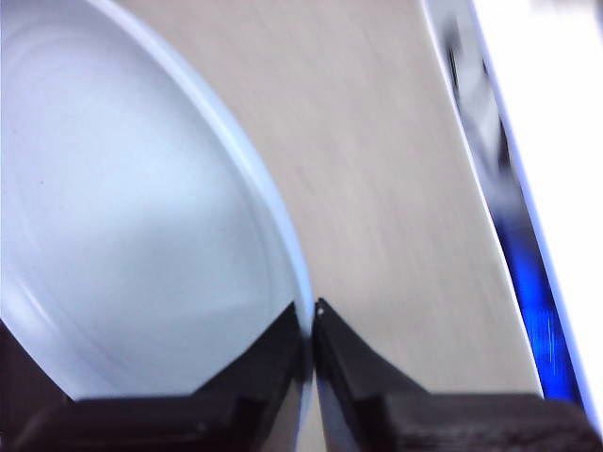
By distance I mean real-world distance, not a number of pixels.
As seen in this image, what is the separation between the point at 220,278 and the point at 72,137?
0.227 feet

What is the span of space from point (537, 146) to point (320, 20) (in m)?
0.215

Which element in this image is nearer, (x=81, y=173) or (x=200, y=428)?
(x=200, y=428)

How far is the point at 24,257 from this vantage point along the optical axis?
0.583 ft

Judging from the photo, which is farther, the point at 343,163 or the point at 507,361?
the point at 343,163

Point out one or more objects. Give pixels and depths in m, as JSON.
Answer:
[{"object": "blue plate", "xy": [132, 217], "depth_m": 0.151}]

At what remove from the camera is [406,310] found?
32.1 centimetres

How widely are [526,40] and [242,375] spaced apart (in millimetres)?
359

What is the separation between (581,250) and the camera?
0.302 m

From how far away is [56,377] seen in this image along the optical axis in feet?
0.593

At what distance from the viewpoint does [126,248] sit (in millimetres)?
158

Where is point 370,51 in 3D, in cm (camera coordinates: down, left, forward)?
(-15.2, -5.4, 37.0)

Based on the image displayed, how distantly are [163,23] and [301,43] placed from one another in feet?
0.508

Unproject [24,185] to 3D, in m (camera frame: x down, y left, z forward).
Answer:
(-0.015, 0.108, 0.163)

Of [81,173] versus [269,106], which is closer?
[81,173]

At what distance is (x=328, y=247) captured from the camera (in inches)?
13.65

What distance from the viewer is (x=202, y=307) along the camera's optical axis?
0.507 feet

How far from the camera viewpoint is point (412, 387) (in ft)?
0.263
